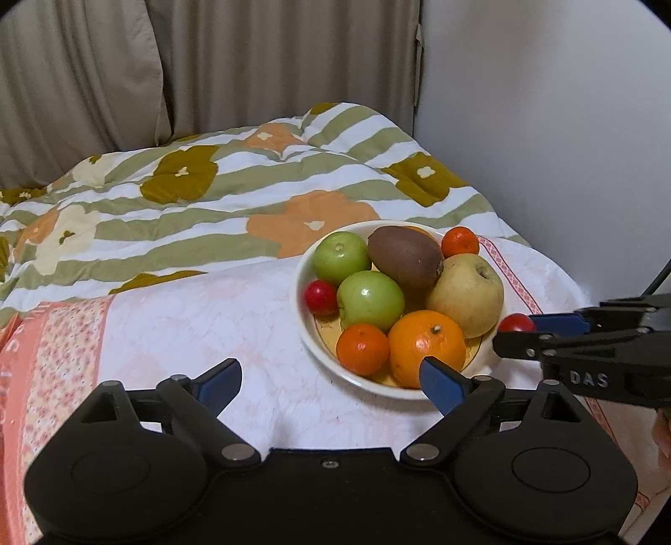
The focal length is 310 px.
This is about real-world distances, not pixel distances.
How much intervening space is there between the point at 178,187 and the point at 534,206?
3.367ft

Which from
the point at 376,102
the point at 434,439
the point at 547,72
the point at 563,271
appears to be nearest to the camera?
the point at 434,439

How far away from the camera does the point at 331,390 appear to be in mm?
238

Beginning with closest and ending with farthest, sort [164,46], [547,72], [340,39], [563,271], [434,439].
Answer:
[434,439]
[563,271]
[547,72]
[164,46]
[340,39]

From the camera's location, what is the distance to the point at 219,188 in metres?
0.733

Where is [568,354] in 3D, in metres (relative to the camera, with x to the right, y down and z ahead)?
(0.114, 0.030, 0.116)

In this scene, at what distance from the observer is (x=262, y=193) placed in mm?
721

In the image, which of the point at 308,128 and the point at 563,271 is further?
the point at 308,128

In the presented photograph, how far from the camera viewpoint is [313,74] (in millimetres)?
1040

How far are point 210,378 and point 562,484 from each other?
0.121 m

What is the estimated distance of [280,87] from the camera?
104.8 centimetres

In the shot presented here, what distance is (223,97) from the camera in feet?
3.291

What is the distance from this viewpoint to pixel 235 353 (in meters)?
0.257

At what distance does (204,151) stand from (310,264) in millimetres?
736

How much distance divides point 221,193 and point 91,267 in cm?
37.8

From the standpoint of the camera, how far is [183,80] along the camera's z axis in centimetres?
84.9

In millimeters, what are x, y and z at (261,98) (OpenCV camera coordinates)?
(-278, -777, 1063)

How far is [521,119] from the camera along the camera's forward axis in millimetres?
689

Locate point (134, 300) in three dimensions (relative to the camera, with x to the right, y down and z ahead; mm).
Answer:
(-213, 10, 293)

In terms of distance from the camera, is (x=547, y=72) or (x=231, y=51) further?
(x=231, y=51)

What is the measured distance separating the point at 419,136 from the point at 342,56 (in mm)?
496

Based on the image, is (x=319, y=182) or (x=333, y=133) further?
(x=333, y=133)

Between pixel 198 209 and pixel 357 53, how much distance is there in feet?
3.088
